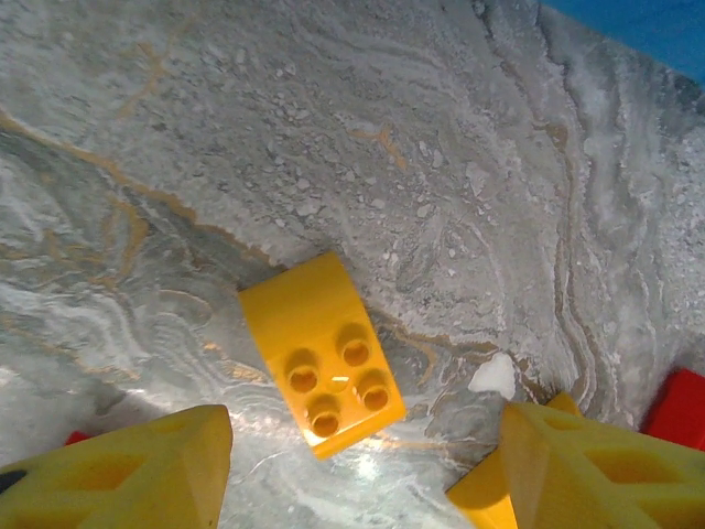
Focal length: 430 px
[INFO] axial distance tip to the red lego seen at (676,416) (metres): 0.068
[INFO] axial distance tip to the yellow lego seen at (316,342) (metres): 0.031
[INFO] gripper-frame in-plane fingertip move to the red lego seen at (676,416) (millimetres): right by 132; down by 63
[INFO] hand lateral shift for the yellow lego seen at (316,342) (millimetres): left by 13
